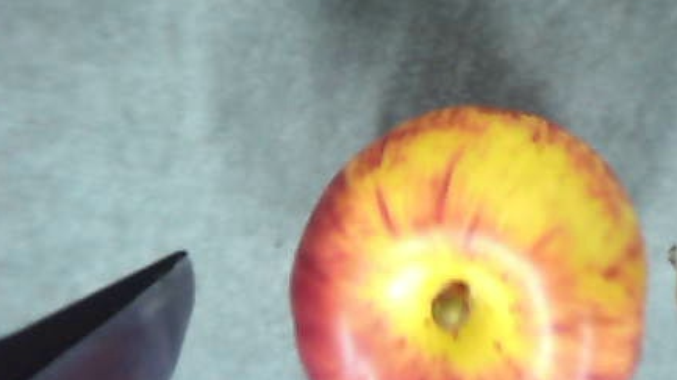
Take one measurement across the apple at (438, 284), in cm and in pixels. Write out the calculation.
Real size ≈ 6.6 cm
Edges: (291, 275), (642, 297)
Apparent size = √((642 − 291)² + (297 − 275)²) = 352 px
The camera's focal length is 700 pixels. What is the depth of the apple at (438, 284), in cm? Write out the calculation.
Distance = focal length × real size ÷ apparent size = 700 × 6.6 ÷ 352 = 13.1 cm
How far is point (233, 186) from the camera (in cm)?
19.3
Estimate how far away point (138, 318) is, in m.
0.105
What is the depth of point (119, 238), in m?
0.198
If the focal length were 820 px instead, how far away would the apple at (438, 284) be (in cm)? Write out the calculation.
Distance = focal length × real size ÷ apparent size = 820 × 6.6 ÷ 352 = 15.4 cm
